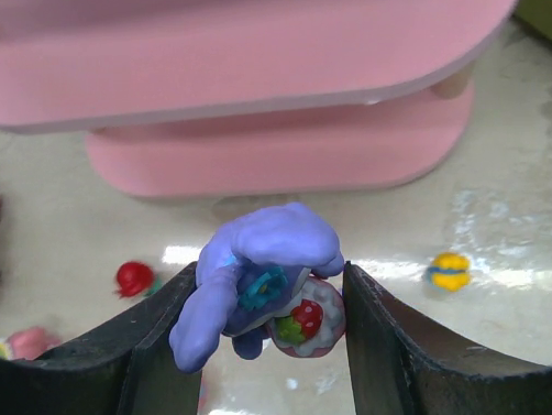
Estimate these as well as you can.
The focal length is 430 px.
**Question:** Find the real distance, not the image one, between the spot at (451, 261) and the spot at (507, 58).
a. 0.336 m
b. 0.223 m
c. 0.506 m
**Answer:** b

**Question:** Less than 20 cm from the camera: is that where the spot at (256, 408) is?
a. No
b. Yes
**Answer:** a

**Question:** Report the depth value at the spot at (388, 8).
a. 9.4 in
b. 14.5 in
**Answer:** a

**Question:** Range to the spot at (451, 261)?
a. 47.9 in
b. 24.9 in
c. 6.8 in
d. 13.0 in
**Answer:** d

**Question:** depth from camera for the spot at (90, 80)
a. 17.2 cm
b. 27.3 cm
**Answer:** b

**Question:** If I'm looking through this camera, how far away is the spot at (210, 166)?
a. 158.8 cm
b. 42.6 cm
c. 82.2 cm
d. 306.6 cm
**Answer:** b

